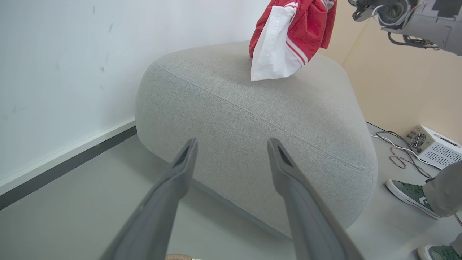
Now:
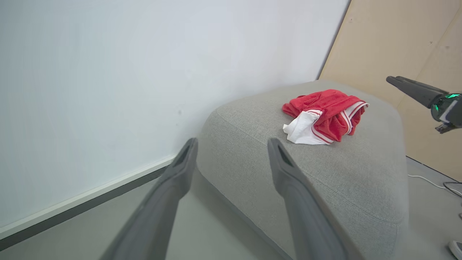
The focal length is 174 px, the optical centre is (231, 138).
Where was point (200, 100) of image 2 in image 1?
[132, 52]
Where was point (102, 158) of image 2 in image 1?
out of view
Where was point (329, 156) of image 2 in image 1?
[301, 108]
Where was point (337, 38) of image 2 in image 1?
out of view
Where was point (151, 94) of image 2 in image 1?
[46, 37]
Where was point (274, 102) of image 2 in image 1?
[230, 51]
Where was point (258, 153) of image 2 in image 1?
[220, 112]
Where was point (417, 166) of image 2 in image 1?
hidden
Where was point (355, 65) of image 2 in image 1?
hidden
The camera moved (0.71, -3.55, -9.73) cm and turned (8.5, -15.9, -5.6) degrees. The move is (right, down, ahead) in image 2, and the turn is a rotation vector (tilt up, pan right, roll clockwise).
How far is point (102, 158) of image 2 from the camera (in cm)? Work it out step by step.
In image 1: out of view, so can't triangulate
Estimated depth ≈ 47.1 cm
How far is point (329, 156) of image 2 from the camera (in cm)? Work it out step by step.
In image 1: (301, 108)
Lens distortion: small
Corrected for the turn = (301, 108) rotated by (-8.5, 15.9, 5.6) degrees = (366, 142)
Shift in x = 366 - 329 = 37 px
Pixels from centre = 366 - 231 = 135 px
Depth = (focal length * move right - pixels from centre * move ahead) / shift = (174 * 0.71 - 135 * (-9.73)) / 37 = (123.54 - (-1313.55)) / 37 = 1437.09 / 37 = 38.8 cm
